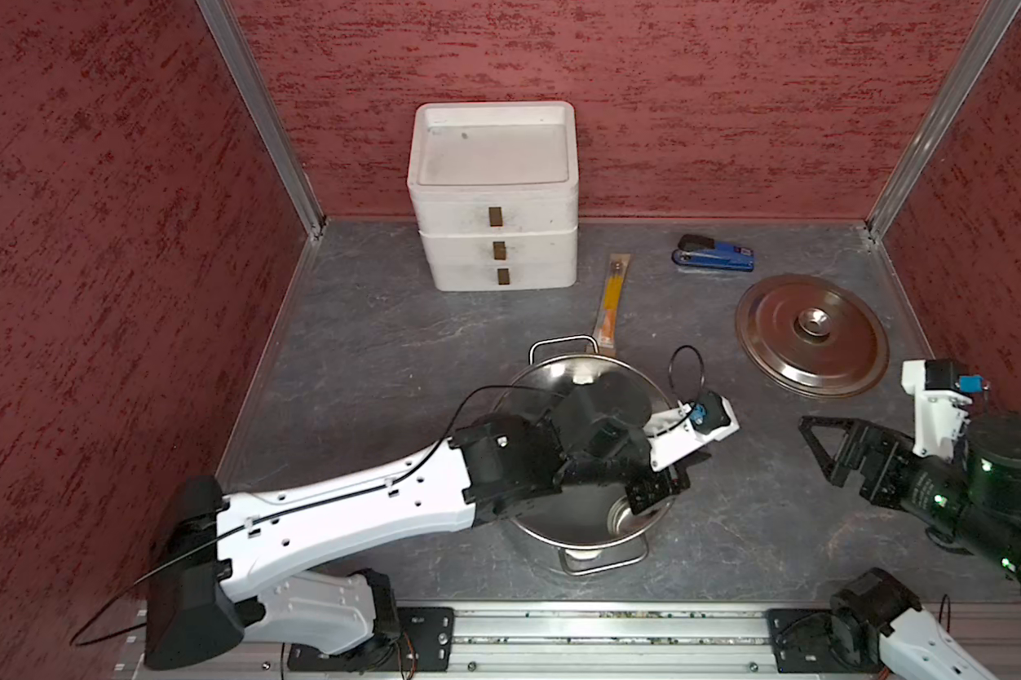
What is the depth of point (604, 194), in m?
1.226
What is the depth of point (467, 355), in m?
1.025
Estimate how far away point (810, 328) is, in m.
1.043
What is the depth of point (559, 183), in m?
0.940
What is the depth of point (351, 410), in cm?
96.1
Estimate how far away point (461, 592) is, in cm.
79.1
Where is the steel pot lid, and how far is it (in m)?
(813, 336), 1.038 m
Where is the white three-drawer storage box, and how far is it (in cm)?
(493, 187), 93.1 cm
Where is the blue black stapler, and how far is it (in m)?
(696, 250), 1.186 m
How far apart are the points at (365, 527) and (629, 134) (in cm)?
84.6
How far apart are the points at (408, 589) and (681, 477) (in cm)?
45.5
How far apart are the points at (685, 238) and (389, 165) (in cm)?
59.8
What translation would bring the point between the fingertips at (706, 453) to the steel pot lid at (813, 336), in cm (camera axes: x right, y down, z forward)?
27.6, -9.1, 38.4
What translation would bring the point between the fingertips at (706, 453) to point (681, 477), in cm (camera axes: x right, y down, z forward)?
-4.4, -0.3, -8.4
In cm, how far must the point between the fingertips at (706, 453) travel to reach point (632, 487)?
10.4
